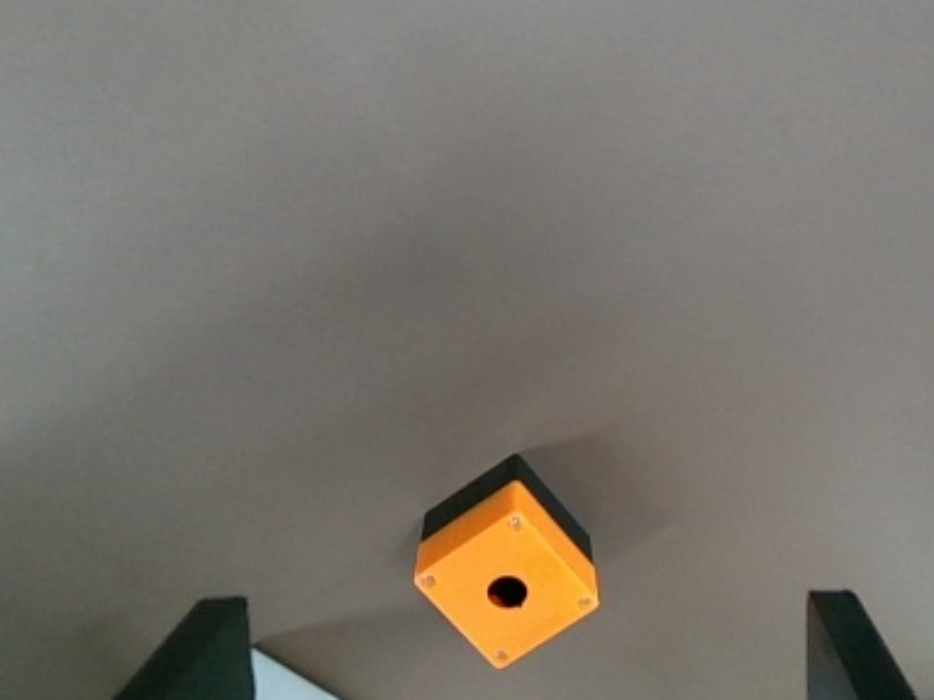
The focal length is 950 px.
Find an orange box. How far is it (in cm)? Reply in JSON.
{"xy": [506, 569], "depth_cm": 50.9}
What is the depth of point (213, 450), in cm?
54.3
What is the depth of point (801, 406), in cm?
56.0
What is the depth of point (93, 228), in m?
0.498
